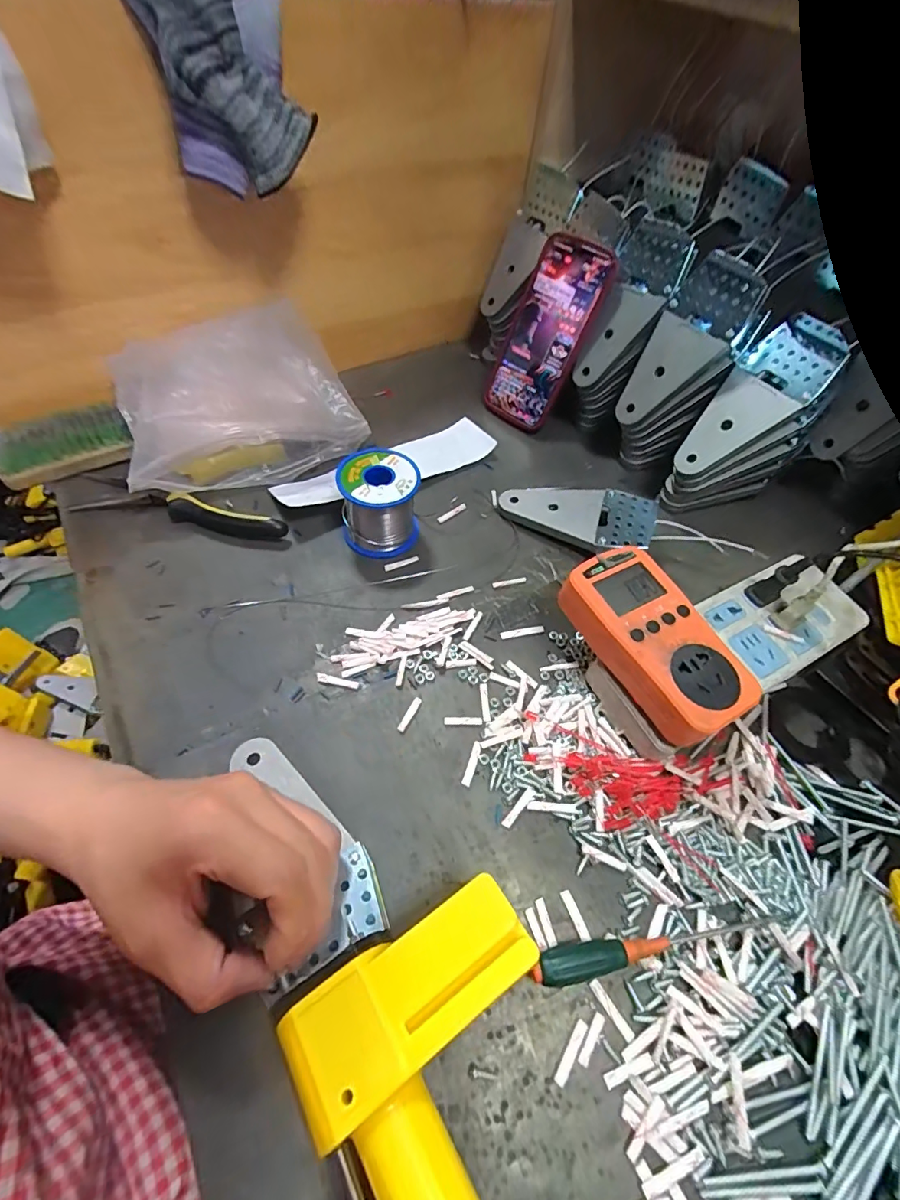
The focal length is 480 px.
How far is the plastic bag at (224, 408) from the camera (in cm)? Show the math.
Opposite edges: (128, 488), (364, 416)
True size parallel to the image plane: about 22.8 cm
Size in the image = sqrt((364 - 128)^2 + (488 - 416)^2) = 247 px
Distance = focal length * true size / size in the image = 480 * 22.8 / 247 = 44.3 cm
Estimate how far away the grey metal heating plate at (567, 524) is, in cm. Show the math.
Opposite edges: (498, 512), (657, 517)
True size parallel to the image plane: about 14.4 cm
Size in the image = sqrt((657 - 498)^2 + (517 - 512)^2) = 159 px
Distance = focal length * true size / size in the image = 480 * 14.4 / 159 = 43.5 cm
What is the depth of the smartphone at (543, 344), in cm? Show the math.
Opposite edges: (588, 240), (508, 424)
True size parallel to the image plane: about 20.6 cm
Size in the image = sqrt((588 - 508)^2 + (424 - 240)^2) = 201 px
Distance = focal length * true size / size in the image = 480 * 20.6 / 201 = 49.2 cm
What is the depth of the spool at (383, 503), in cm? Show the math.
Opposite edges: (380, 448), (380, 559)
True size parallel to the image plane: about 9.4 cm
Size in the image = 559 - 448 = 111 px
Distance = focal length * true size / size in the image = 480 * 9.4 / 111 = 40.6 cm
